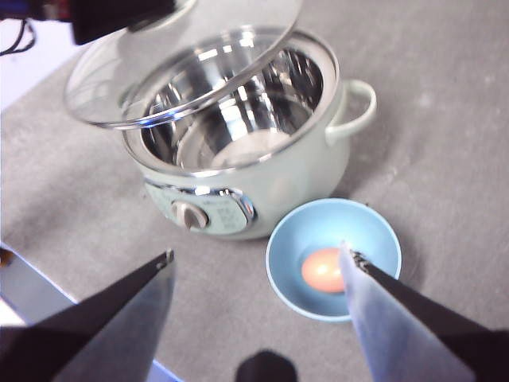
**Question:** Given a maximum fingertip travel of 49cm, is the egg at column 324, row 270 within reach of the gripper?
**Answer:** yes

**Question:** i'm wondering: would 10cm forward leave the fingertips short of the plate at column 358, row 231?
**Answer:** yes

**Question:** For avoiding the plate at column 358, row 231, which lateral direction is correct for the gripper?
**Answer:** left

